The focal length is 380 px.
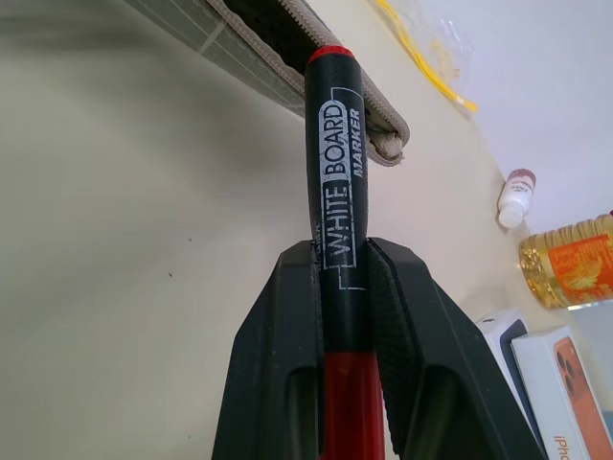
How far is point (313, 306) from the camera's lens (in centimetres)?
6.7

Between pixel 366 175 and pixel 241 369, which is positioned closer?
pixel 241 369

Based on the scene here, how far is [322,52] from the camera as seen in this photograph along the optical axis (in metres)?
0.108

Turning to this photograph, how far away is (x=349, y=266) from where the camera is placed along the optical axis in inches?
3.53

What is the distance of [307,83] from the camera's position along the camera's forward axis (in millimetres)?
109

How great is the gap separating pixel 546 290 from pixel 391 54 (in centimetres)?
34.8

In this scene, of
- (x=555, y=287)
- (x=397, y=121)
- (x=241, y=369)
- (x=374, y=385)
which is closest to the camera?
(x=241, y=369)

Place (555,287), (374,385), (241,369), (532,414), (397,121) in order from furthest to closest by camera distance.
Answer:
(555,287) → (532,414) → (397,121) → (374,385) → (241,369)

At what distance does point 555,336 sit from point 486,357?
335 mm

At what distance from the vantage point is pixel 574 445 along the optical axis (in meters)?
0.292

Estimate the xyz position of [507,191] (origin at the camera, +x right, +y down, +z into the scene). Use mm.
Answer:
(288, -56, 536)

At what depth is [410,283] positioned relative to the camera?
7.2 centimetres

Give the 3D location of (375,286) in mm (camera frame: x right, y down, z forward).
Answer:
(16, 12, 83)

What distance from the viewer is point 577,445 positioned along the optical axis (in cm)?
29.2

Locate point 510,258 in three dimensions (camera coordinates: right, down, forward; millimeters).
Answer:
(265, 35, 483)

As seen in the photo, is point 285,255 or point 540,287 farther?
point 540,287

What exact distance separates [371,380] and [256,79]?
0.361 ft

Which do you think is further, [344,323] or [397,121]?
[397,121]

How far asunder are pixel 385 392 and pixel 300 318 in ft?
0.086

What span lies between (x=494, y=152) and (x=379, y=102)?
1.745 feet

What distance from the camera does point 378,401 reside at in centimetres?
8.6

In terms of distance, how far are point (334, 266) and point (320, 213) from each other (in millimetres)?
15

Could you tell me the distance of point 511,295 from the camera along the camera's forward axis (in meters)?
0.441
